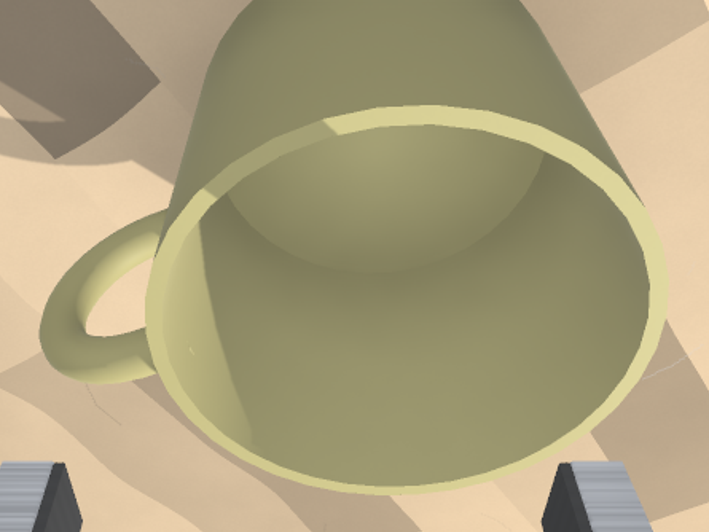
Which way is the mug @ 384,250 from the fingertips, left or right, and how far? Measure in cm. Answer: 2.1 cm to the right.
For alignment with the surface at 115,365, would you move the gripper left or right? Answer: Left.
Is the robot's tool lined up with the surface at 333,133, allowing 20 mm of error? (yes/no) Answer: No.
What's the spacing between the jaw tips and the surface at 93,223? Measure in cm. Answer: Approx. 12.0 cm.
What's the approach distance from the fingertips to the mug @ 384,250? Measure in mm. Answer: Approx. 97 mm.
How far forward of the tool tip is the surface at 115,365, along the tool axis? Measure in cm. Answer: Approx. 3.4 cm.
